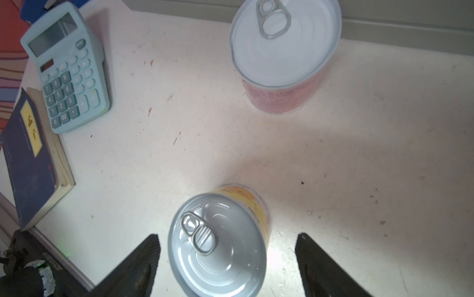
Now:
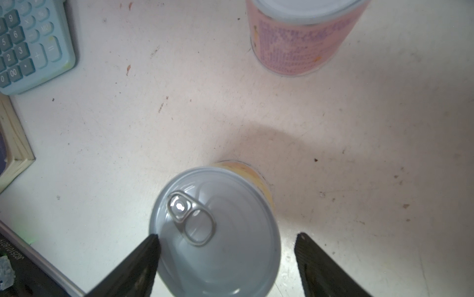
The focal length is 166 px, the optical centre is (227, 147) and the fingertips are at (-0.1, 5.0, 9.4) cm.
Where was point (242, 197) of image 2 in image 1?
[236, 216]
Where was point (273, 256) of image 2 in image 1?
[260, 263]
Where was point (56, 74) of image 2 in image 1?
[95, 116]
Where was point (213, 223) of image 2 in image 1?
[215, 237]
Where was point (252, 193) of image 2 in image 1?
[244, 213]
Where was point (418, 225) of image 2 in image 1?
[394, 239]
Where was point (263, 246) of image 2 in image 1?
[253, 255]
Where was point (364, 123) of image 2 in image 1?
[341, 151]
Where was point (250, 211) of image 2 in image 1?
[243, 227]
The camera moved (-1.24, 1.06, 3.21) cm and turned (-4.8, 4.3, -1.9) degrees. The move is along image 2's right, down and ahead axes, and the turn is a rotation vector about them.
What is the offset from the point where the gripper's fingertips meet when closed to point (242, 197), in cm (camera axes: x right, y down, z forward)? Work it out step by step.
Same point in image 1: (236, 216)
Lens distortion: small
Without the rotation = (236, 216) rotated by (4.8, -4.3, 1.9) degrees = (221, 200)
Disparity in x = 221 - 242 = -21 px
Pixels from centre = 221 - 227 = -6 px
Depth = (focal length * move right - pixels from centre * move ahead) / disparity = (166 * (-1.24) - (-6) * 3.21) / (-21) = (-205.84 - (-19.26)) / (-21) = -186.58 / (-21) = 8.9 cm
Right of the camera ≈ 0.8 cm
Down from the camera ≈ 2.5 cm
Offset = (right, down, depth) - fingertips = (0.8, 2.5, 8.9) - (-0.1, 5.0, 9.4) = (0.9, -2.5, -0.5) cm
Is that point where the fingertips would close? no
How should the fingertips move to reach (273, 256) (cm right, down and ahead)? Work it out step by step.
Same point in image 1: (260, 263)
Lens distortion: small
Without the rotation = (260, 263) rotated by (4.8, -4.3, 1.9) degrees = (242, 243)
Disparity in x = 242 - 273 = -31 px
Pixels from centre = 242 - 227 = 15 px
Depth = (focal length * move right - pixels from centre * move ahead) / disparity = (166 * (-1.24) - 15 * 3.21) / (-31) = (-205.84 - 48.15) / (-31) = -253.99 / (-31) = 8.2 cm
Right of the camera ≈ 2.3 cm
Down from the camera ≈ 5.0 cm
Offset = (right, down, depth) - fingertips = (2.3, 5.0, 8.2) - (-0.1, 5.0, 9.4) = (2.4, 0.0, -1.2) cm
Is that point where the fingertips would close? maybe
